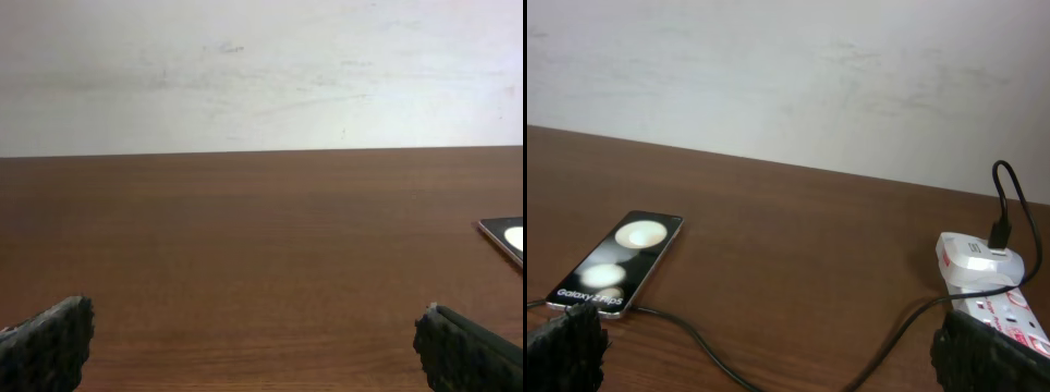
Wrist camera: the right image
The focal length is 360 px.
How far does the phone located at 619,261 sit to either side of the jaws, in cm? 15.5cm left
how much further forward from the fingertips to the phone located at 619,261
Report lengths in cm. 22.1cm
